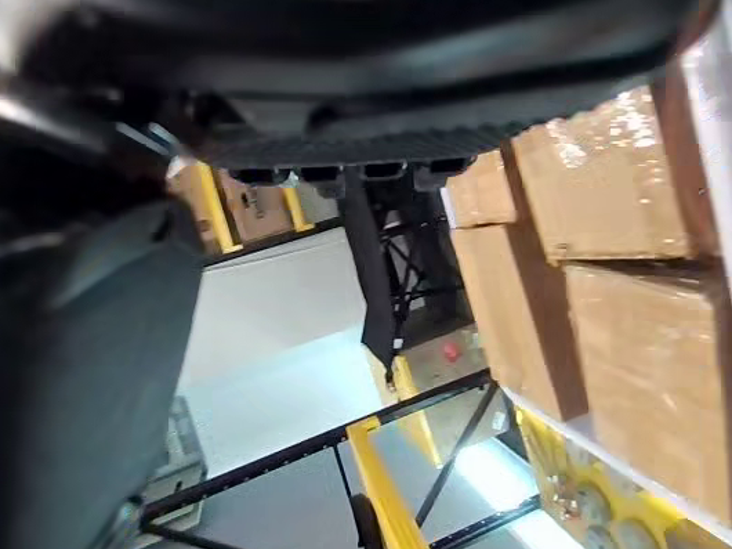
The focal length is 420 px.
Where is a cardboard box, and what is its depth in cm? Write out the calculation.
Location: (658, 345)
Opposite edges: (642, 265), (689, 500)
Span in the image = √((689 − 642)² + (500 − 265)²) = 240 px
True span ≈ 20.6 cm
Depth = focal length × true span / span in the image = 420 × 20.6 / 240 = 36.0 cm
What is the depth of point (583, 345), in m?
0.414
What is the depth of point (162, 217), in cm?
5.9
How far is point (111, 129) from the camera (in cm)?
5.5
